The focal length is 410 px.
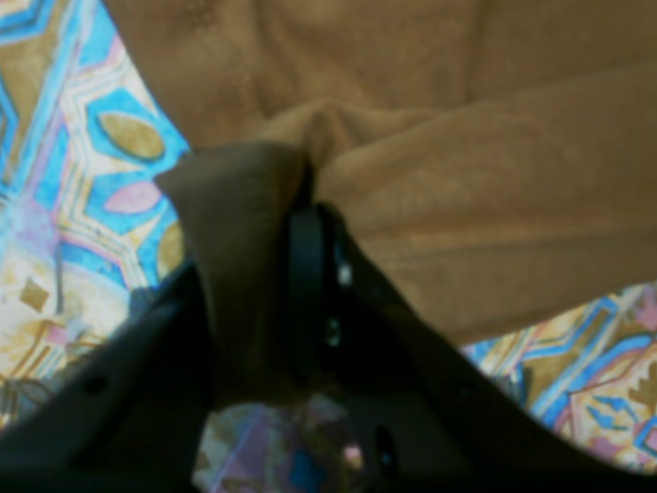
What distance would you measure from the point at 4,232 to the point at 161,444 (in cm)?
7.6

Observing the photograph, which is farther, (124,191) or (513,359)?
(513,359)

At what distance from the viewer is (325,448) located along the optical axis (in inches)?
5.28

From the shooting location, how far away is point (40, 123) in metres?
0.094

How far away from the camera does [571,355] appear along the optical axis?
0.445 ft

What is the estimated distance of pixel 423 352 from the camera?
0.071 m

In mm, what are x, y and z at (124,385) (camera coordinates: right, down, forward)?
(-33, 22, 61)

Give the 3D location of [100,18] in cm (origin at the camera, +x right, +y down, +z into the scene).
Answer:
(-5.2, -5.2, 8.9)

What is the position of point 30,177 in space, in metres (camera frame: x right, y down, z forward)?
(-0.077, -0.018, 0.097)

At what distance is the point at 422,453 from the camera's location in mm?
65

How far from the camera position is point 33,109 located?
93mm

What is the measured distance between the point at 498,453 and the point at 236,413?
93 mm

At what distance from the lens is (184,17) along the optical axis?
0.297 feet

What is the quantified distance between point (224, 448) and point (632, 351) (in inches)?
5.34

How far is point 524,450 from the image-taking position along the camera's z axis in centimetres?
5.5

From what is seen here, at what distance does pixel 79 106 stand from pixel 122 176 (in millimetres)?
19

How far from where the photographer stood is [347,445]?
0.135m

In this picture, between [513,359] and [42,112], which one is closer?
[42,112]

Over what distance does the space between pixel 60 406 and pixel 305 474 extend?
10.2cm

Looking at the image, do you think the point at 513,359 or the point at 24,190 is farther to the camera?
the point at 513,359

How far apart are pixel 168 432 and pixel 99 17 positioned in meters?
0.092
